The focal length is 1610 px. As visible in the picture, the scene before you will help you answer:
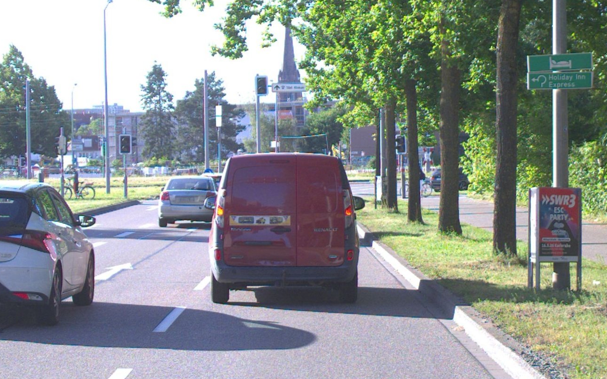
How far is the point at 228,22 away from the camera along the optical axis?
3576 centimetres

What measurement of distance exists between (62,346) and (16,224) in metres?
1.36

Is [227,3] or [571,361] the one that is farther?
[227,3]

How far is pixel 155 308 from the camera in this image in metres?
18.4

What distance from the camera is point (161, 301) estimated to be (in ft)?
63.0

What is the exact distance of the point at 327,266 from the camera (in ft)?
59.3

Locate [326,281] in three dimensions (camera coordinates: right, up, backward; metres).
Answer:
(0.26, -1.03, -18.05)

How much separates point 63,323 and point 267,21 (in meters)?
21.2

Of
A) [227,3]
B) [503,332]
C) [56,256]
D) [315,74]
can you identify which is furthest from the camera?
[315,74]

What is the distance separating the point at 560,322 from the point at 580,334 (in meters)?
1.00

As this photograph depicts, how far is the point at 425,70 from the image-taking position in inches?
1692

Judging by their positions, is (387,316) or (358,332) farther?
(387,316)

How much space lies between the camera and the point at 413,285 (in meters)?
22.6

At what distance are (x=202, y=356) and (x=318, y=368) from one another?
1.32 metres

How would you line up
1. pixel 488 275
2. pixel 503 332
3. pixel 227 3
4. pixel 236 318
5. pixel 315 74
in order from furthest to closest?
pixel 315 74, pixel 227 3, pixel 488 275, pixel 236 318, pixel 503 332

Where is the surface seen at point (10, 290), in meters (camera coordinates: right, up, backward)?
(-2.70, -0.92, -14.81)

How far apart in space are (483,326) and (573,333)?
6.25 feet

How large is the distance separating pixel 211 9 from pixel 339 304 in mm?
14506

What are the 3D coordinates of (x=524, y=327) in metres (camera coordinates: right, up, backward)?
(1.92, -1.19, -13.95)

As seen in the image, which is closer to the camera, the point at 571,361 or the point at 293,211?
the point at 571,361

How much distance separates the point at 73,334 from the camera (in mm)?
15262

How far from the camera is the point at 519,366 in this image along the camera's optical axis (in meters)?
12.4

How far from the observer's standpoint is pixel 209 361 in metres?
13.0
